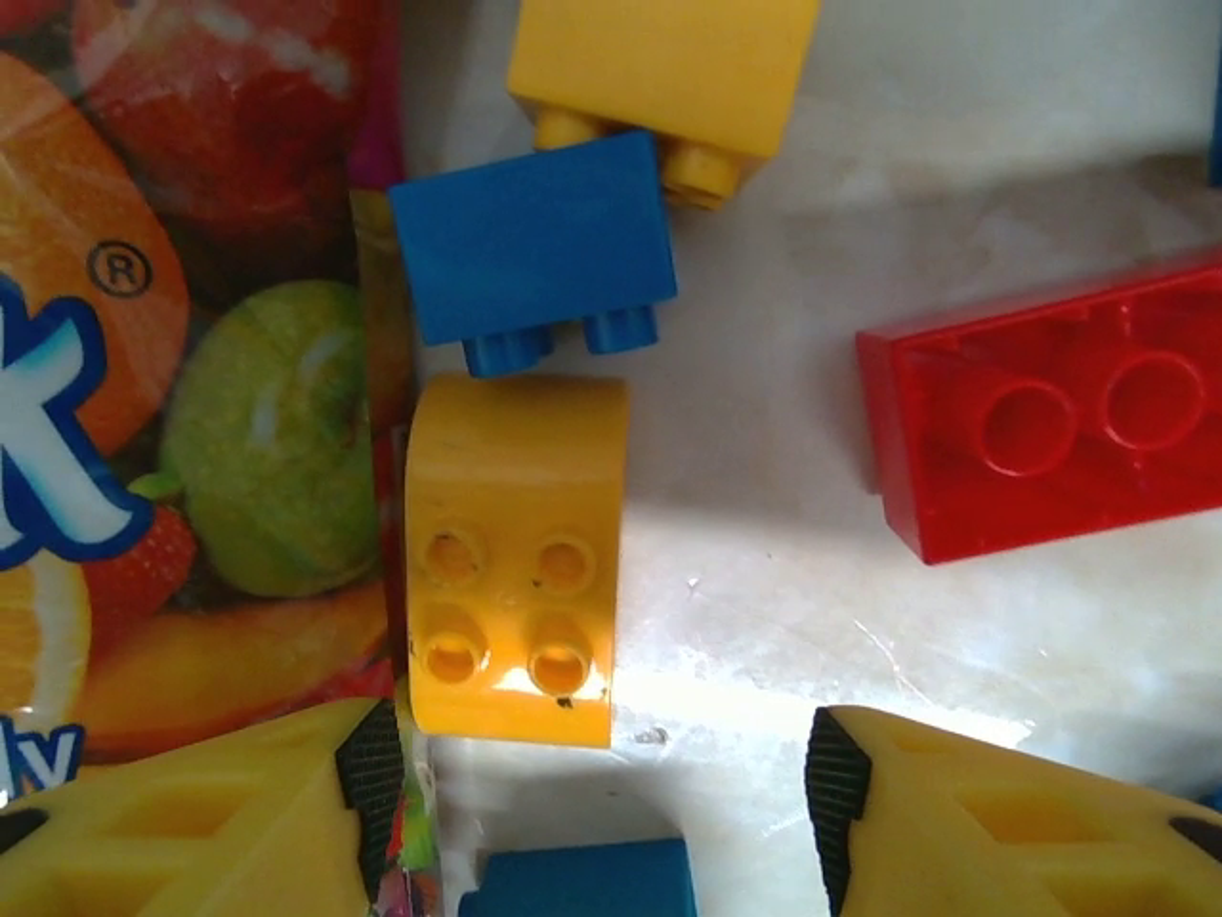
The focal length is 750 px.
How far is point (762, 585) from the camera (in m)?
0.128
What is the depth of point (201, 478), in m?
0.088
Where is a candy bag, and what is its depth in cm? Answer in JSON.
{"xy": [174, 383], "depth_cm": 8.5}
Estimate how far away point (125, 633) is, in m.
0.087
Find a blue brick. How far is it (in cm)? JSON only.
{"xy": [575, 881], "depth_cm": 13.5}
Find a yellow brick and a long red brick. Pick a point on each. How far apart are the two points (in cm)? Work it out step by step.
Yellow brick: pixel (518, 554), depth ≈ 10.5 cm
Long red brick: pixel (1041, 430), depth ≈ 9.9 cm
Difference across the image ≈ 7.2 cm
Depth difference = 10.5 − 9.9 = 0.6 cm
Total distance = √(difference across the image² + depth difference²) = √(7.2² + 0.6²) = 7.2 cm
